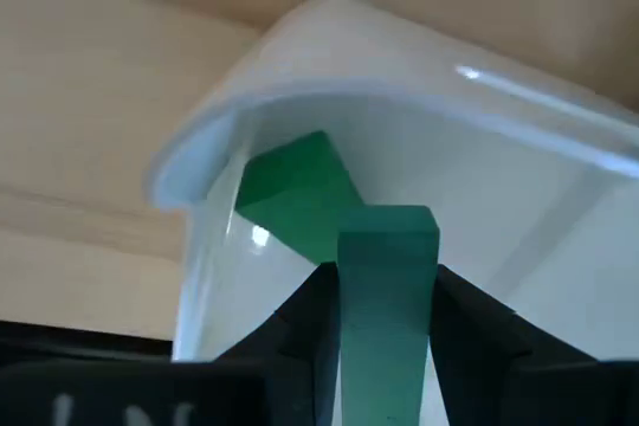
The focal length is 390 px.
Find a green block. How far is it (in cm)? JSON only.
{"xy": [297, 191], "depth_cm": 13.2}
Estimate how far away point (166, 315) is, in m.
0.207
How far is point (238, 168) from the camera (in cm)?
14.4
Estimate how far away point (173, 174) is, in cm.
14.1
